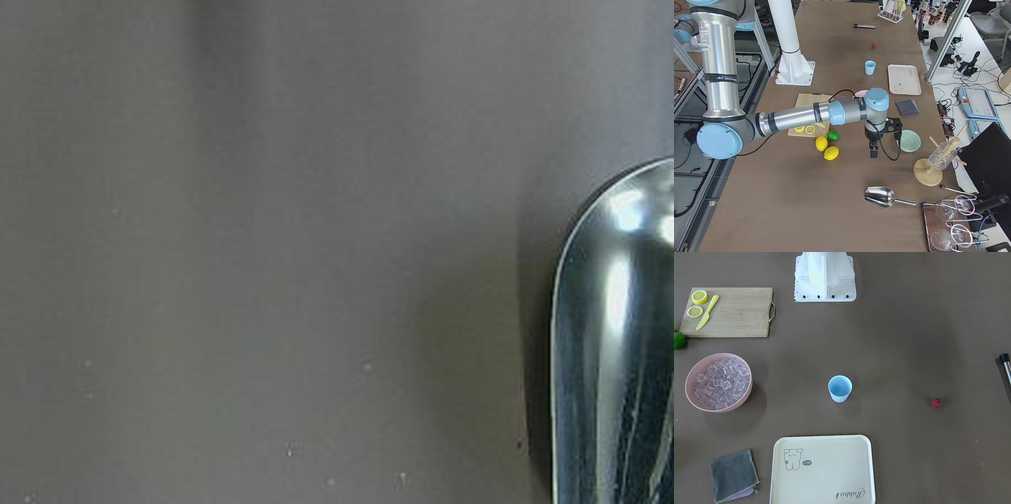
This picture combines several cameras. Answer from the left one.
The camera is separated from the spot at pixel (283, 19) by forty centimetres.
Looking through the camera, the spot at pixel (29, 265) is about thirty-eight centimetres away.
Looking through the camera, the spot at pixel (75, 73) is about thirty-nine centimetres away.
